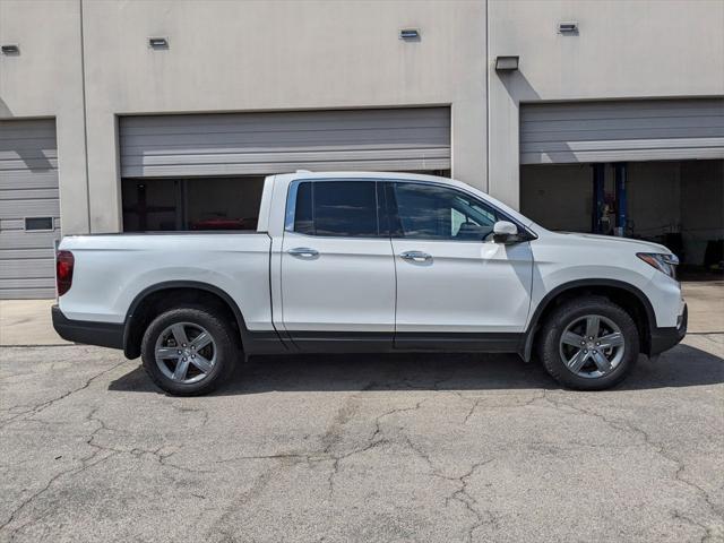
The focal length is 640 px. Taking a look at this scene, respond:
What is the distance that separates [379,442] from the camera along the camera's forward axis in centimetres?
452

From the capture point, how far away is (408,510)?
351cm

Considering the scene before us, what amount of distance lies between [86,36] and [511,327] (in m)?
9.04

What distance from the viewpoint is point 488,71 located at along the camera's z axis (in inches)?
413

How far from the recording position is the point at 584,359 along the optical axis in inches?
220

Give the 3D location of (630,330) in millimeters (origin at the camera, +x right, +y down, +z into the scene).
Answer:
(2320, 513, 5551)

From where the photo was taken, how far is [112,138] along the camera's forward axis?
35.4 feet

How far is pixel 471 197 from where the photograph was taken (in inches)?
225

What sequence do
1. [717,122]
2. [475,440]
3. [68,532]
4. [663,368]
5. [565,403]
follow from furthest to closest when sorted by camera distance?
[717,122], [663,368], [565,403], [475,440], [68,532]

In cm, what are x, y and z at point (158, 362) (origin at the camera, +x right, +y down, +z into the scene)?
(-177, 79, 559)

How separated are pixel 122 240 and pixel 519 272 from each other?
3.44 metres

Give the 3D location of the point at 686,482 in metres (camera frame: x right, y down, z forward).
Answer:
(1.92, 1.25, 3.81)

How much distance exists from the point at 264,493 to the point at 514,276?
2.86 m

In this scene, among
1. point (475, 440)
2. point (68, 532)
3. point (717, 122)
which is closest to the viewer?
point (68, 532)

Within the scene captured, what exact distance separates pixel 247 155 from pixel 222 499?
8.02m

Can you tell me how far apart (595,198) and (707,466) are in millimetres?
11323

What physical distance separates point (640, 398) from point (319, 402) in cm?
274

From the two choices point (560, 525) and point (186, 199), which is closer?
point (560, 525)

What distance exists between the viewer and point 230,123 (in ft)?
35.7

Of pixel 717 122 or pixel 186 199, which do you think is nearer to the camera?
pixel 717 122

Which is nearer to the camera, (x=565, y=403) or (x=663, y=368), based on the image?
(x=565, y=403)

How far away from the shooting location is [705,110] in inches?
421

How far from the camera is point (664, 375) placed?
6227 millimetres
